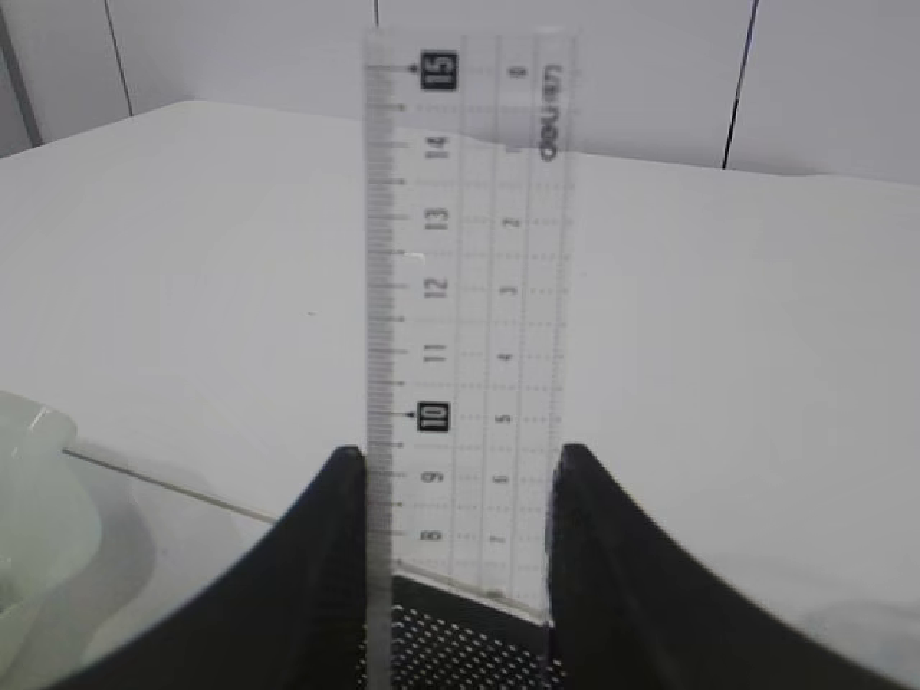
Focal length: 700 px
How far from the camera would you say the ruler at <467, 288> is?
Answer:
Roughly 0.109 m from the viewpoint.
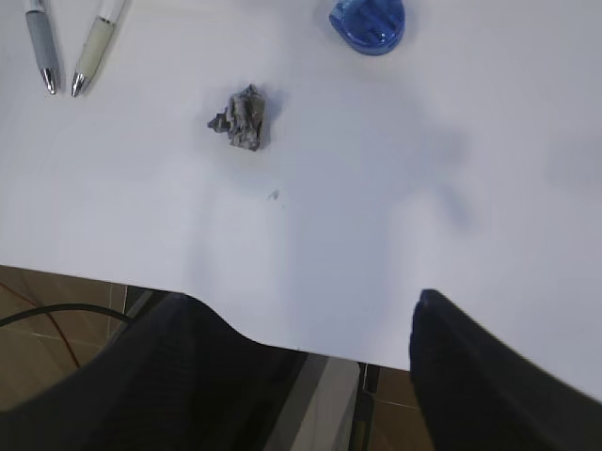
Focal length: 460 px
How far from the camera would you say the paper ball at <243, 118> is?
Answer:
Roughly 0.274 m from the viewpoint.
